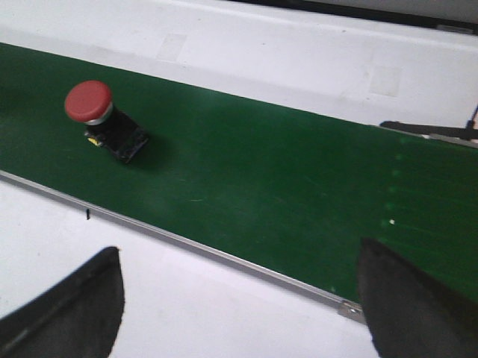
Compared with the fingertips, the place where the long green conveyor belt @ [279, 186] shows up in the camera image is higher.
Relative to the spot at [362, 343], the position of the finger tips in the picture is higher.
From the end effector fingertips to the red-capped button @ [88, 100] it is 22.8 centimeters.
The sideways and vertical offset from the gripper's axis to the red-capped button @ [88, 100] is 11.8 centimeters to the left and 2.2 centimeters up.
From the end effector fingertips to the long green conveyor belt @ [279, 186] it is 19.6 centimeters.
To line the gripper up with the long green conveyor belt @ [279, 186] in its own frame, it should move 3.4 centimeters to the right and 5.0 centimeters down.
